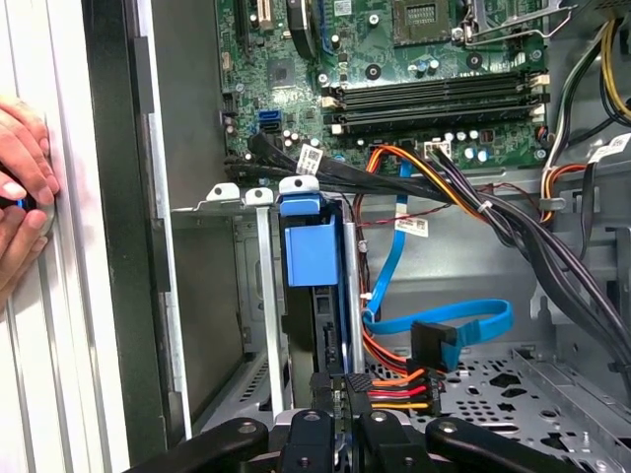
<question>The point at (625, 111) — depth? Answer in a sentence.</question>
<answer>The camera is separated from the point at (625, 111) by 252 millimetres.</answer>
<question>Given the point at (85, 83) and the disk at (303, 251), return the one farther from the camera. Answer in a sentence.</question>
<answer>As for the point at (85, 83) and the disk at (303, 251), the farther away is the point at (85, 83).</answer>
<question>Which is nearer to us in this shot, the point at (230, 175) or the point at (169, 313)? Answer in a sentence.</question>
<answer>Weighing the point at (230, 175) against the point at (169, 313) for camera distance, the nearer is the point at (169, 313).</answer>
